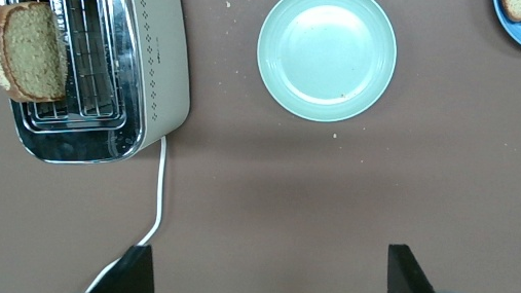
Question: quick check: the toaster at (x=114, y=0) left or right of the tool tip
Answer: From what I can see, left.

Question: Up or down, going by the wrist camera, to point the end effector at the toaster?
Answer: Up, in the image.

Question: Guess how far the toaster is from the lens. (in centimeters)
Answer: That's 42.0 centimeters.

